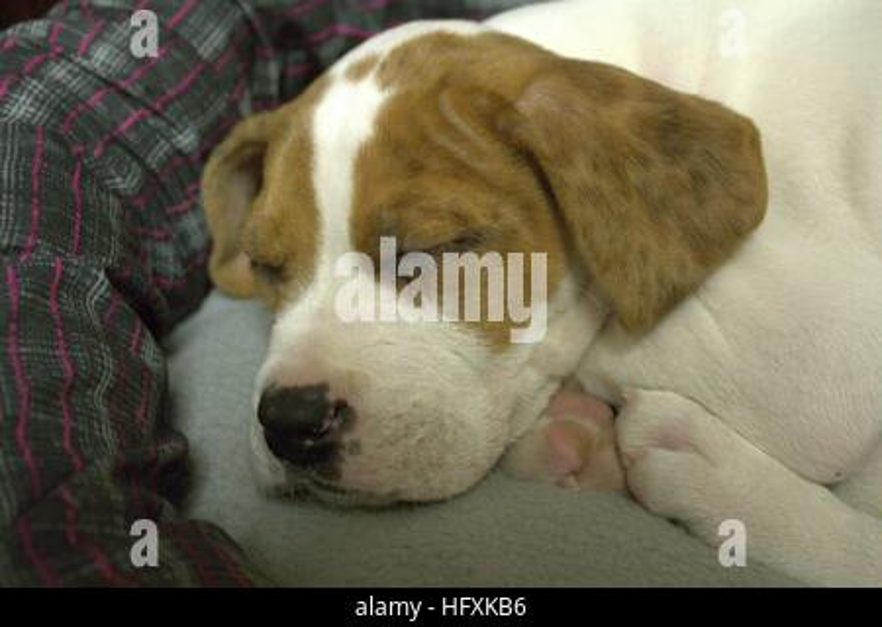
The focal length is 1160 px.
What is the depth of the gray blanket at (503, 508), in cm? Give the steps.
Edges: (213, 294), (780, 583)
Physical size ≈ 17.0 cm
Apparent size = √((780 - 213)² + (583 - 294)²) = 636 px
Depth = focal length × physical size / apparent size = 1160 × 17.0 / 636 = 31.0 cm
